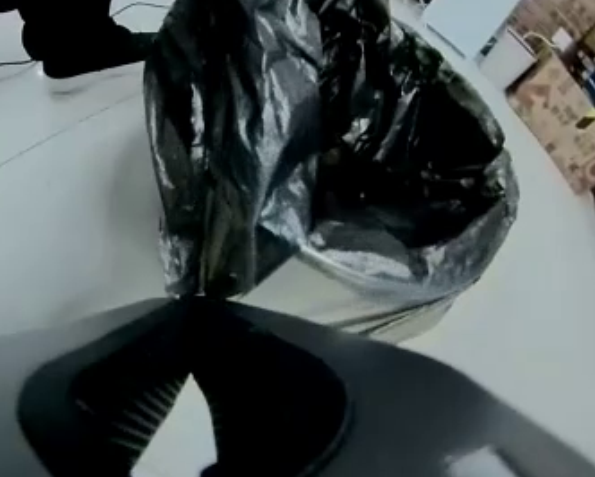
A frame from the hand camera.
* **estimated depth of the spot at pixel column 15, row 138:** 0.272 m
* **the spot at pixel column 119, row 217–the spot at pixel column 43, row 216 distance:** 0.121 m
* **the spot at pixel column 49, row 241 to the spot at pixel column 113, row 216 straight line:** 0.106 m
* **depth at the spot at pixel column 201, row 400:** 0.340 m
